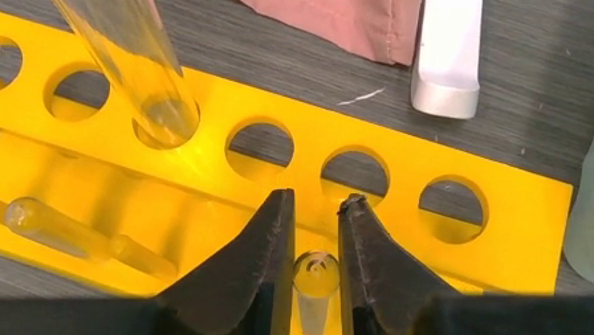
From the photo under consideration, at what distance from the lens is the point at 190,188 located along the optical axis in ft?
0.60

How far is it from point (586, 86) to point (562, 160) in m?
0.04

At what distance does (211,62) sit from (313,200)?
139 mm

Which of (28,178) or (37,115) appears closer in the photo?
(37,115)

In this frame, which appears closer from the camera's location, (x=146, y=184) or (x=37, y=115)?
(x=37, y=115)

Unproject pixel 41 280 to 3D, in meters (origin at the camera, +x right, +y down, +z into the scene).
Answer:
(-0.112, 0.050, 0.261)

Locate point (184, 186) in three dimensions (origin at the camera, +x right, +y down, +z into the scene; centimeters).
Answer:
(-3.4, 0.6, 18.0)

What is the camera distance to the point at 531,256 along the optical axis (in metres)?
0.17

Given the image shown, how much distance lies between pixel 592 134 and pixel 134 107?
0.22 metres

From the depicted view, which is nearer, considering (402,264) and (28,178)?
(402,264)

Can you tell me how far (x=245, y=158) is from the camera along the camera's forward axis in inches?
10.18

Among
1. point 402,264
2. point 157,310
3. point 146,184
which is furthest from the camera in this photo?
point 146,184

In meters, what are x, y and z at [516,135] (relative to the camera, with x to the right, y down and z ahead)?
(0.109, -0.016, 0.277)

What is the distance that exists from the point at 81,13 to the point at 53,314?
92 millimetres

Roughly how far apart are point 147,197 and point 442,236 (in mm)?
134

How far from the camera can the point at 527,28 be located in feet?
0.97

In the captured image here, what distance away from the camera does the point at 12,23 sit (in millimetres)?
197

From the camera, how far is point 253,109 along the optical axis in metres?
0.19

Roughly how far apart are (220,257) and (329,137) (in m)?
0.09

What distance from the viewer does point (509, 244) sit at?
17.3cm

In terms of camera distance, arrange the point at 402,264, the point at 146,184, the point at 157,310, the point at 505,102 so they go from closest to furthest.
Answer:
the point at 157,310
the point at 402,264
the point at 146,184
the point at 505,102

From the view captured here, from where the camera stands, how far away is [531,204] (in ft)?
0.58

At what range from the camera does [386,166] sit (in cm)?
18.1
